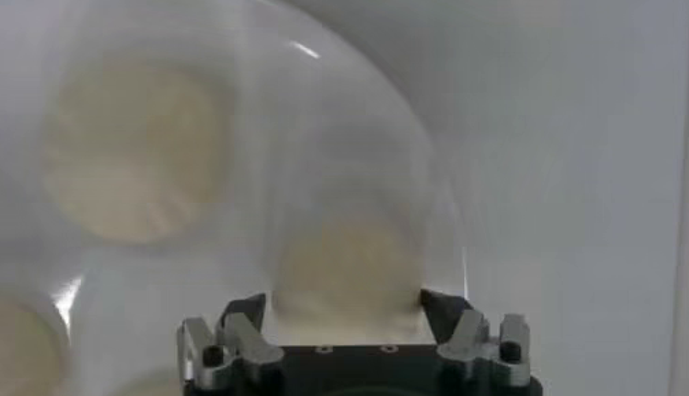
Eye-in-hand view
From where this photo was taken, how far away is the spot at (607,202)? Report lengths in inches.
12 inches
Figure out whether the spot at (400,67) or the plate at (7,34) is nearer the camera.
the plate at (7,34)
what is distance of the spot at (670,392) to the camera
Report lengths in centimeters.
34 centimeters
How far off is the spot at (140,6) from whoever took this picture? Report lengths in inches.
8 inches
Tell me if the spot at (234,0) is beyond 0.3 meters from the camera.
no
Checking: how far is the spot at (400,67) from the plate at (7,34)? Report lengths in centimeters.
19 centimeters
